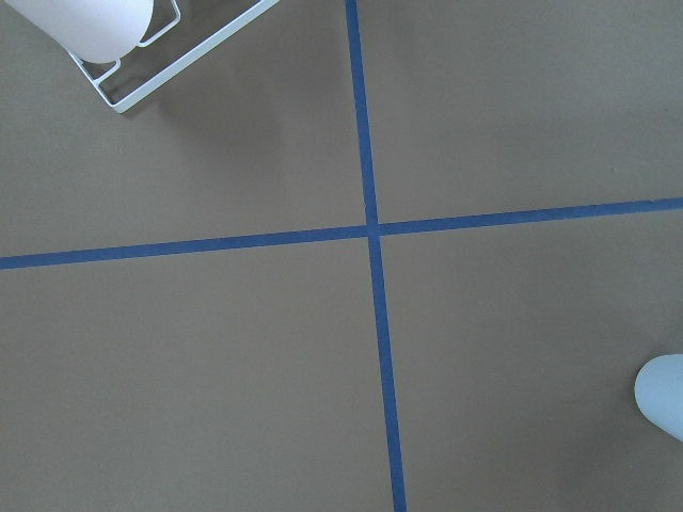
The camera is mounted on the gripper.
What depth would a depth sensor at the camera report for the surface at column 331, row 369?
39.9 cm
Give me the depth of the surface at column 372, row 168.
41.4 cm
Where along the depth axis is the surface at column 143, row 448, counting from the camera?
39.4 cm
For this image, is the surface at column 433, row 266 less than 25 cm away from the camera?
no
